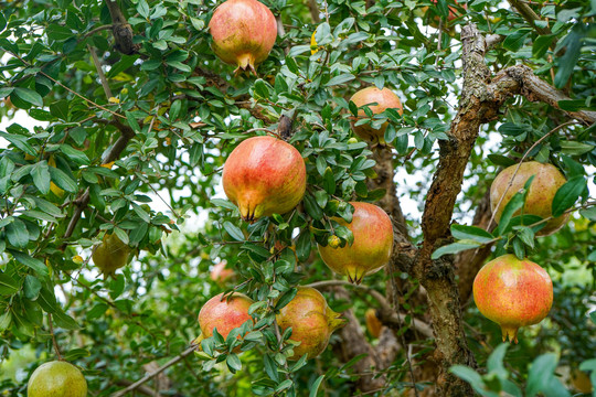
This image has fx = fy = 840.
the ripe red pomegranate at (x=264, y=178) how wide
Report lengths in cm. The width across the ripe red pomegranate at (x=264, y=178) works out to 9 cm.
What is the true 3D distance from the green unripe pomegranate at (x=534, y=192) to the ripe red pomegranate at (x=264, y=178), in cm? The Euclidean distance from the green unripe pomegranate at (x=534, y=192) to the ripe red pomegranate at (x=264, y=178) measures 34 cm.
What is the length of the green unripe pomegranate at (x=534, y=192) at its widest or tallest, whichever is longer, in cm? In the real world, the longest dimension of the green unripe pomegranate at (x=534, y=192) is about 10 cm.
